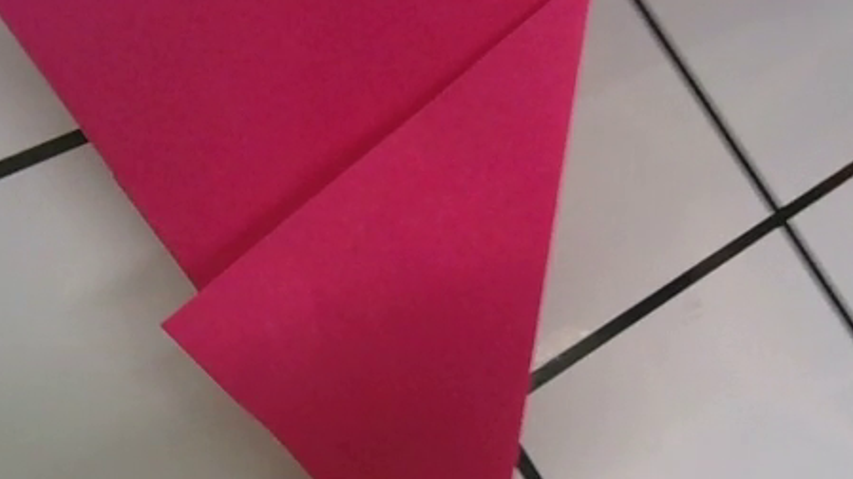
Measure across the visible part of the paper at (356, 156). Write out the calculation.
True span ≈ 7.7 cm
Edge pixels: (178, 260), (580, 28)
Apparent span = √((580 − 178)² + (260 − 28)²) = 464 px
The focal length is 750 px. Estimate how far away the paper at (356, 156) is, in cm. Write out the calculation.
Distance from the camera = focal length × true span / apparent span = 750 × 7.7 / 464 = 12.4 cm
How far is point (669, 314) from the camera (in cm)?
19.5
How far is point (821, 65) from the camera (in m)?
0.231
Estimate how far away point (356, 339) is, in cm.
12.5
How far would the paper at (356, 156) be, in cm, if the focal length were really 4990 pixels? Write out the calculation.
Distance from the camera = focal length × true span / apparent span = 4990 × 7.7 / 464 = 82.8 cm
